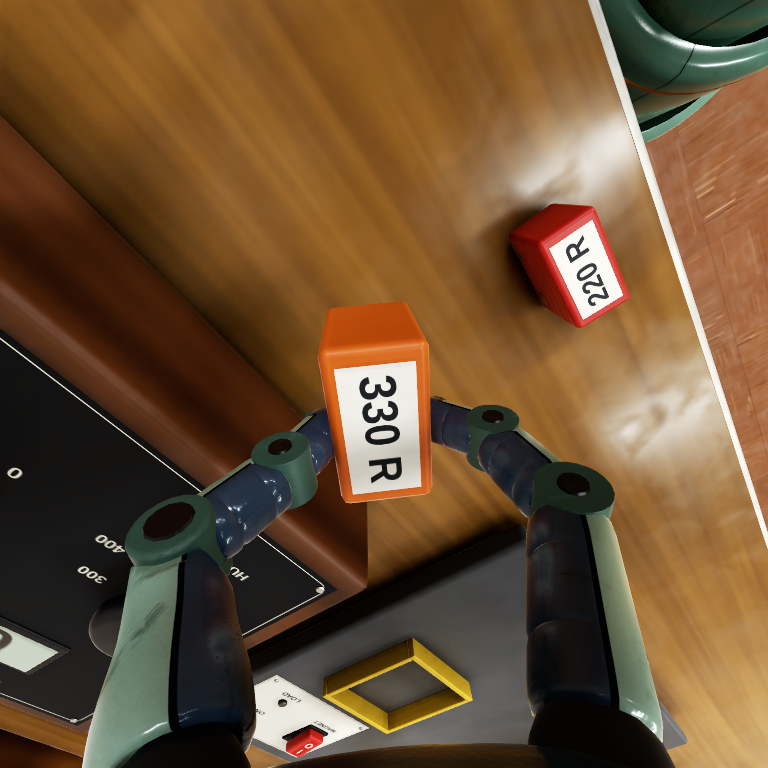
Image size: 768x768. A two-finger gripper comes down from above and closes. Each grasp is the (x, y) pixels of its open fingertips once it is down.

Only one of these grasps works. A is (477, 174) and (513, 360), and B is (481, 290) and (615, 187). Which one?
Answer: B

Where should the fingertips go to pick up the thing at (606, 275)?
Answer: [[507, 292], [605, 227]]

